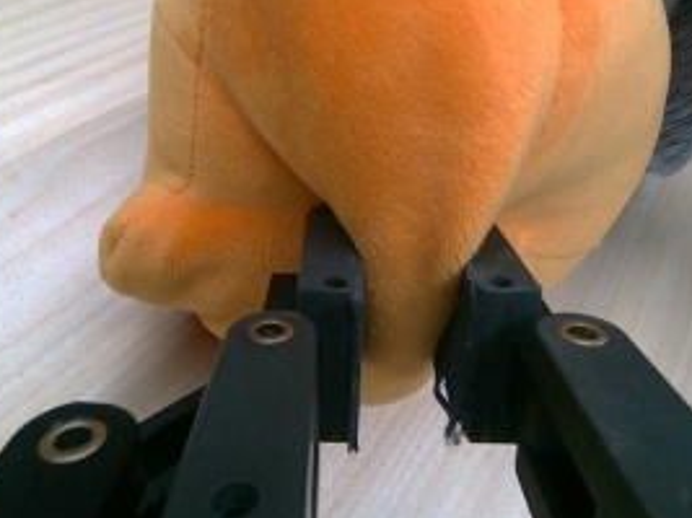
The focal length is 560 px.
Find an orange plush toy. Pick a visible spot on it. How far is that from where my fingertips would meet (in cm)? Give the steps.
Where the fingertips would meet: at (392, 255), depth ≈ 11.4 cm
Orange plush toy: at (410, 53), depth ≈ 7.5 cm
Ahead = object depth - fingertip depth = 7.5 - 11.4 = -3.9 cm
Right of the fingertips ≈ -0.1 cm
Down from the fingertips ≈ -3.0 cm
Total distance = √(ahead² + right² + down²) = √((-3.9)² + (-0.1)² + (-3.0)²) = 4.9 cm
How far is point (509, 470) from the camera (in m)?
0.157
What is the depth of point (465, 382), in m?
0.079
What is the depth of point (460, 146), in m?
0.078
